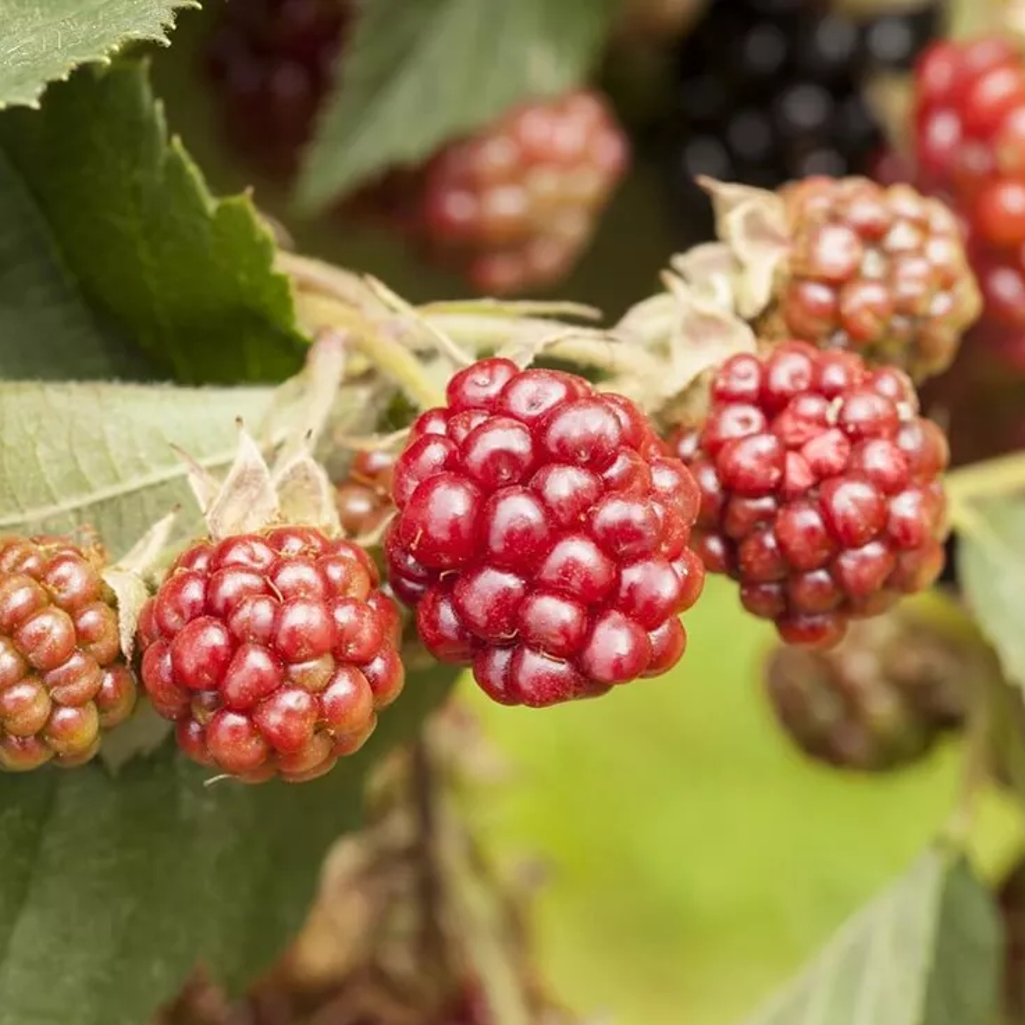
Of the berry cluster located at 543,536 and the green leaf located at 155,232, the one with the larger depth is the green leaf.
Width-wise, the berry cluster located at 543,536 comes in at 16 mm.
